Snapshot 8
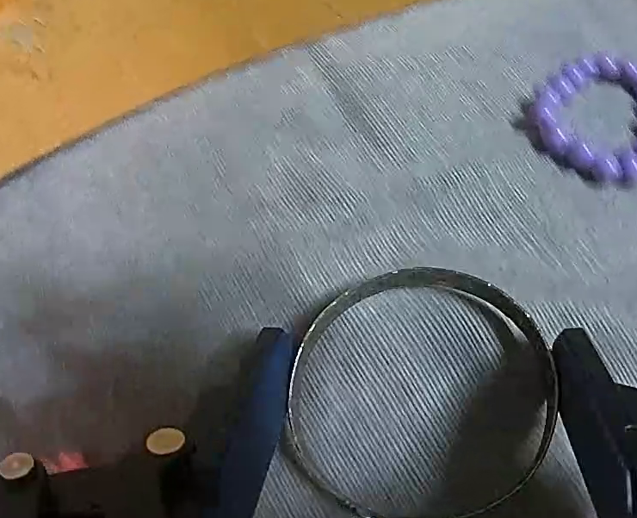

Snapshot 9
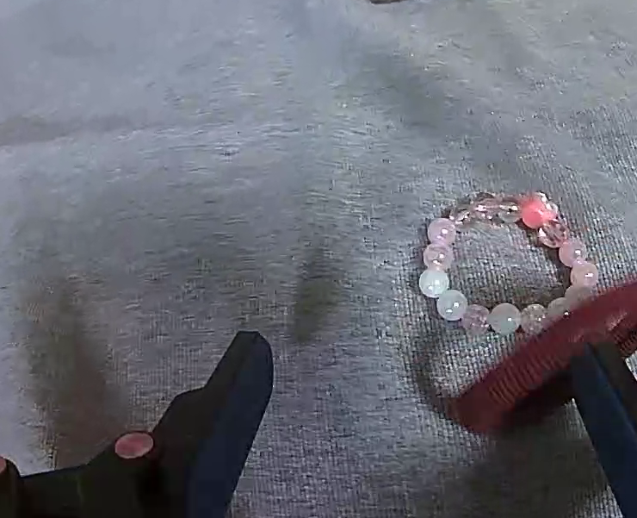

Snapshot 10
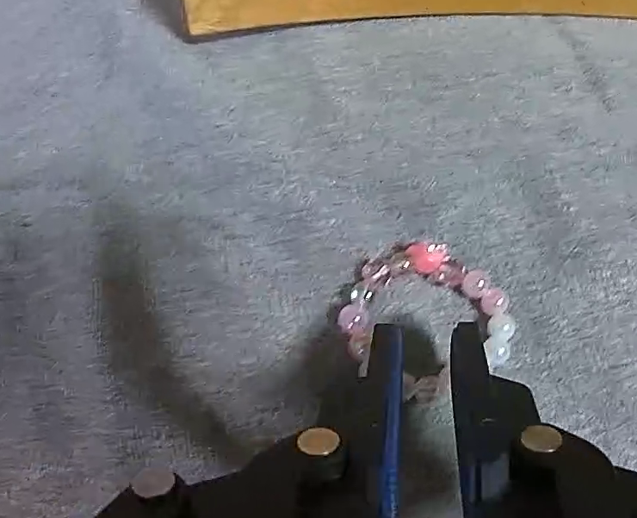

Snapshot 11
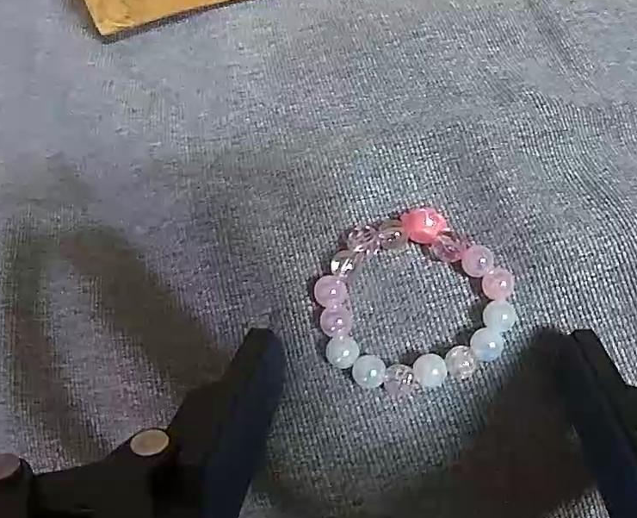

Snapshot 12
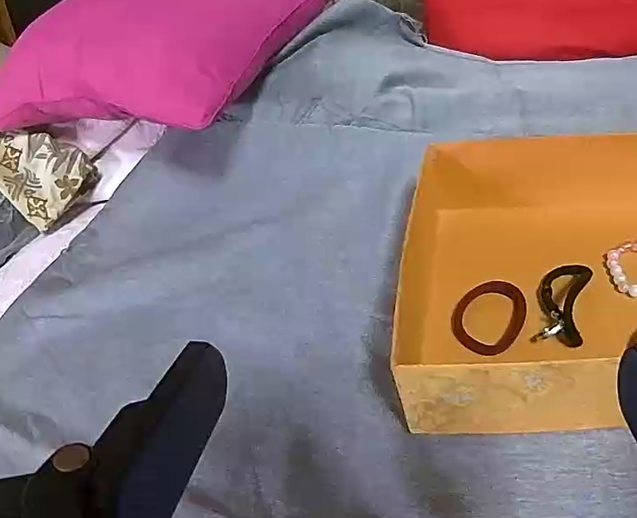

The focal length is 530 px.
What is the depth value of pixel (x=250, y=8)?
510 millimetres
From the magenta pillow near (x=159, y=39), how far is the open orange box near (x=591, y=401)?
452 millimetres
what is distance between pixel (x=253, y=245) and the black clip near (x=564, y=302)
245 millimetres
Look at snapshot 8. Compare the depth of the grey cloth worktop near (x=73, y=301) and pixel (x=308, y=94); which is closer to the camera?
the grey cloth worktop near (x=73, y=301)
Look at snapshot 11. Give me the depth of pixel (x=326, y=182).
142 millimetres
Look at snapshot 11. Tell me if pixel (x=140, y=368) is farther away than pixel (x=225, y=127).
nope
